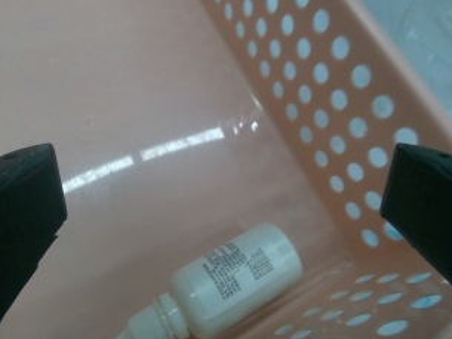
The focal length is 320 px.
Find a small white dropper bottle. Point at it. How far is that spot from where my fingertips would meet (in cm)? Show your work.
Where the fingertips would meet: at (222, 161), depth ~ 10.8 cm
Small white dropper bottle: at (237, 282), depth ~ 12.6 cm
Forward = object depth - fingertip depth = 12.6 - 10.8 = 1.8 cm
Right of the fingertips ~ 0.7 cm
Down from the fingertips ~ 4.7 cm
Straight-line distance = sqrt(forward**2 + right**2 + down**2) = sqrt(1.8**2 + 0.7**2 + 4.7**2) = 5.1 cm
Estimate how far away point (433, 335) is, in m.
0.08
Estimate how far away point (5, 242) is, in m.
0.06
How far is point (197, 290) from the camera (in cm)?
12.5
